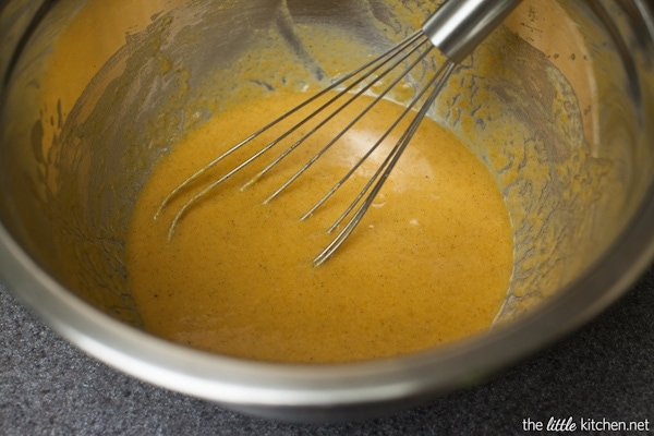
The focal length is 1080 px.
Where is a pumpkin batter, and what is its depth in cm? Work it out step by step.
Pixel: (274, 251)
Endpoints: (130, 251), (512, 247)
Apparent span = sqrt((512 - 130)^2 + (251 - 247)^2) = 382 px
True span ≈ 16.1 cm
Distance = focal length * true span / apparent span = 1080 * 16.1 / 382 = 45.5 cm
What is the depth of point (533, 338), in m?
0.33
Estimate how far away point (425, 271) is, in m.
0.45
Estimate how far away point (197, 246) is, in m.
0.46
